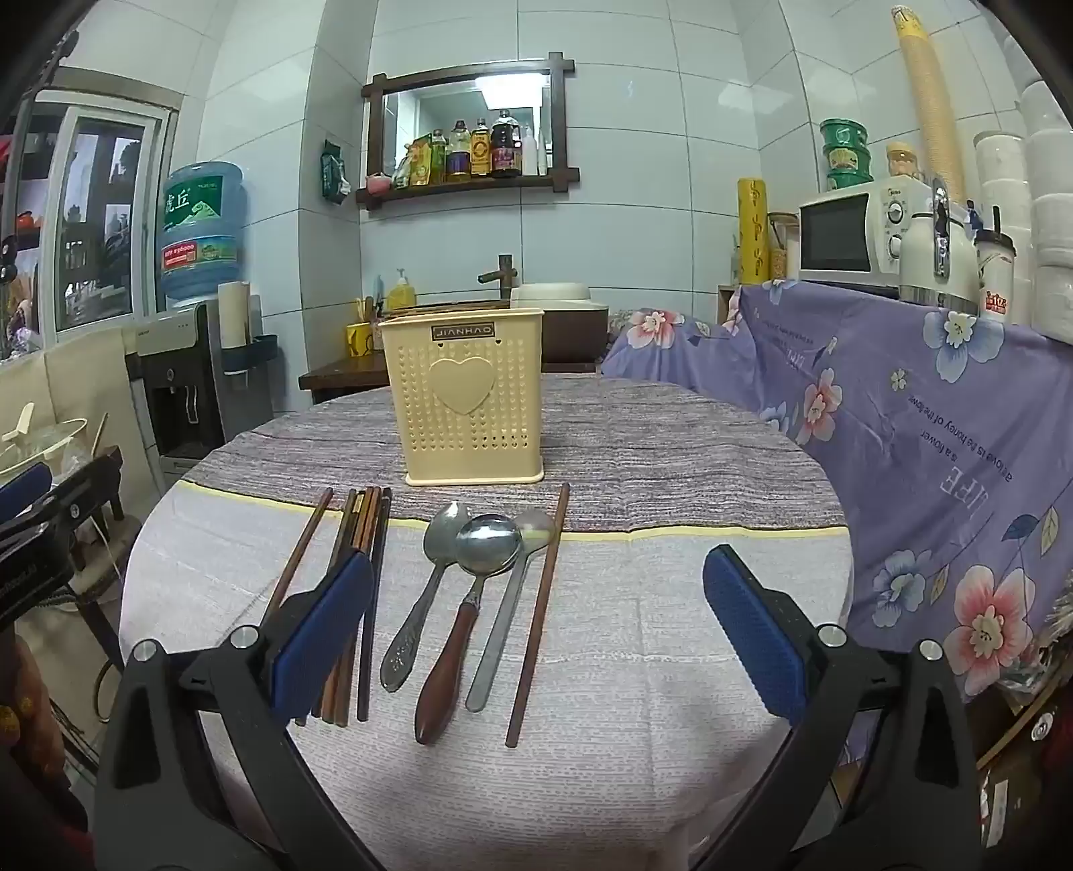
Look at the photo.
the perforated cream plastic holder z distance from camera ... 13in
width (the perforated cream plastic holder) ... 5in
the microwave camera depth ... 26in
